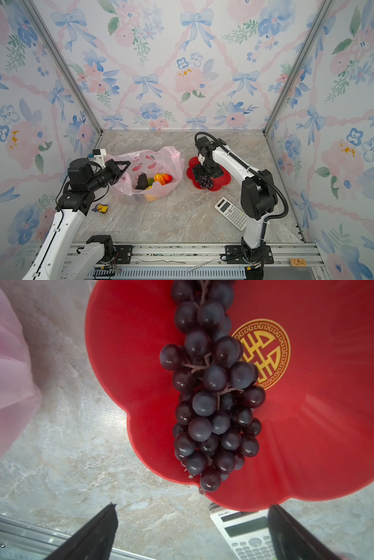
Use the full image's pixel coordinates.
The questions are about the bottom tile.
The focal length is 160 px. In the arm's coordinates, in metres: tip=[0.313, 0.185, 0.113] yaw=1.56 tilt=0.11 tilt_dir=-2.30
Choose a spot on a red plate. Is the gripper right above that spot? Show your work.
Red plate: at (335, 403)
Going straight down, the gripper lands at: (195, 468)
Offset right in the picture ≈ 0.127 m
Offset up in the picture ≈ 0.040 m
Picture right, in the arm's axes = (cos(yaw), sin(yaw)) = (cos(1.56), sin(1.56)) = (0.011, 1.000)
Picture up, in the arm's axes = (-sin(yaw), cos(yaw)) = (-1.000, 0.011)
Move = offset right × picture right + offset up × picture up = 0.127 × (0.011, 1.000) + 0.040 × (-1.000, 0.011) = (-0.039, 0.127) m
Goal = tip + move = (0.313, 0.185) + (-0.039, 0.127) = (0.274, 0.312) m
Distance to move = √((-0.039)² + 0.127²) = 0.133 m
Lined up (within 0.02 m)? 0.133 ≥ 0.02, so no
